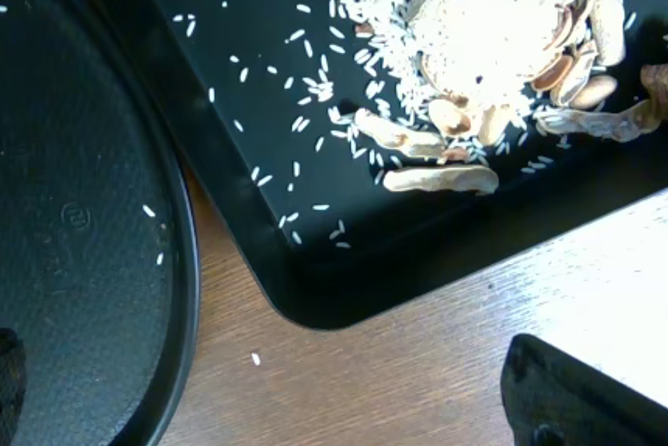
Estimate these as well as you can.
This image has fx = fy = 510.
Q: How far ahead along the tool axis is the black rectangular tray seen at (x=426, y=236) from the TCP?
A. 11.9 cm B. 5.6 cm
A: A.
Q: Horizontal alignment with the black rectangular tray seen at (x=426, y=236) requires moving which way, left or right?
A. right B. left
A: A.
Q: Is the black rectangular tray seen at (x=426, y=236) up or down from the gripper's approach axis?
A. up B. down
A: B.
